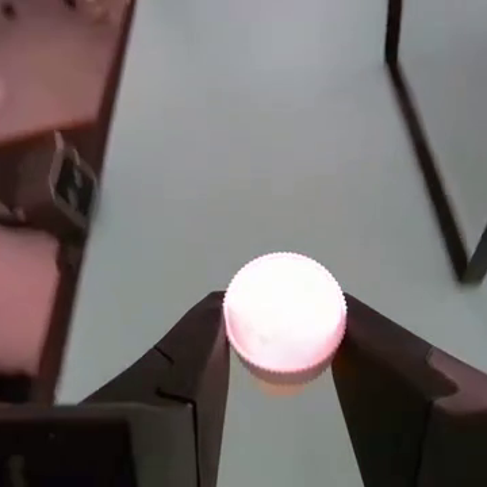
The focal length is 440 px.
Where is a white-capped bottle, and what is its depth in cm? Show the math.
Pixel: (283, 311)
Endpoints: (239, 270), (329, 361)
Size in the image = √((329 − 239)² + (361 − 270)²) = 128 px
Real size ≈ 2.6 cm
Depth = focal length × real size ÷ size in the image = 440 × 2.6 ÷ 128 = 8.9 cm
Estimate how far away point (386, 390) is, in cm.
7.4
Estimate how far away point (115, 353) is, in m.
0.251
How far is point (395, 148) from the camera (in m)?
0.294
